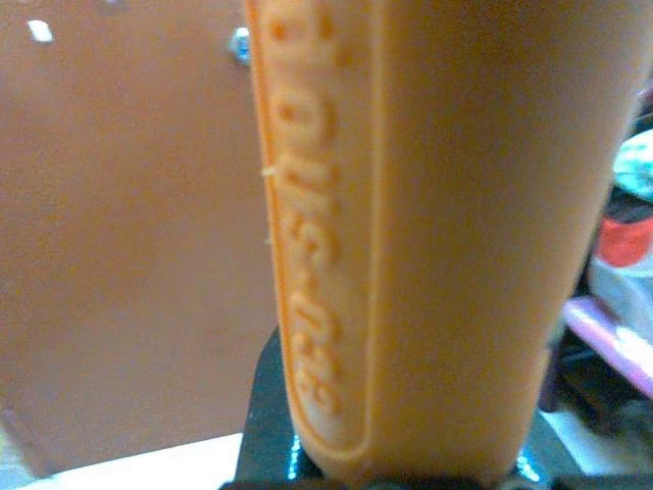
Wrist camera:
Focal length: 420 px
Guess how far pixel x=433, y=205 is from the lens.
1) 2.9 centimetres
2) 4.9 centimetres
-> 2
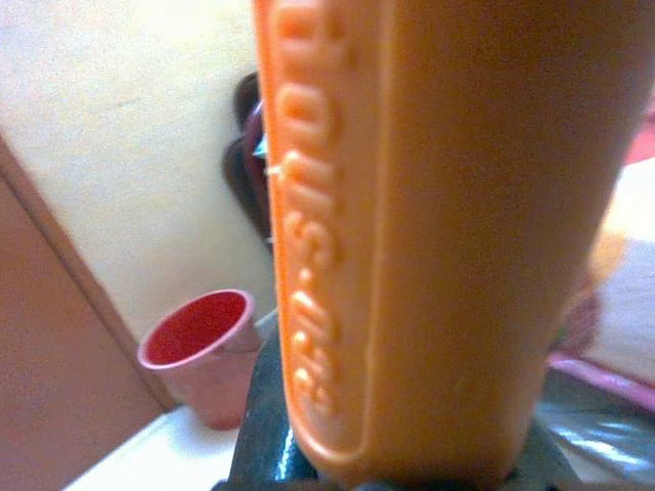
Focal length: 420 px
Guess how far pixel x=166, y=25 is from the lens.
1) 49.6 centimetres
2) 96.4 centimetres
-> 2
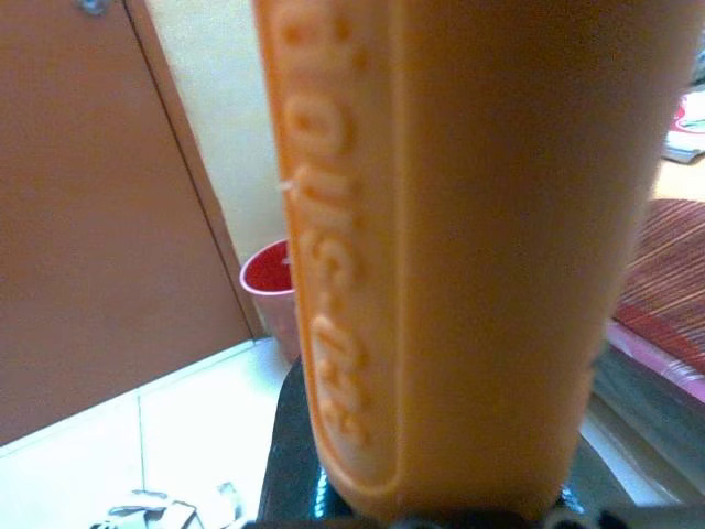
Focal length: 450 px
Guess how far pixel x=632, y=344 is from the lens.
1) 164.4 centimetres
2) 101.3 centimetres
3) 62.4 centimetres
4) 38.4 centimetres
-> 3
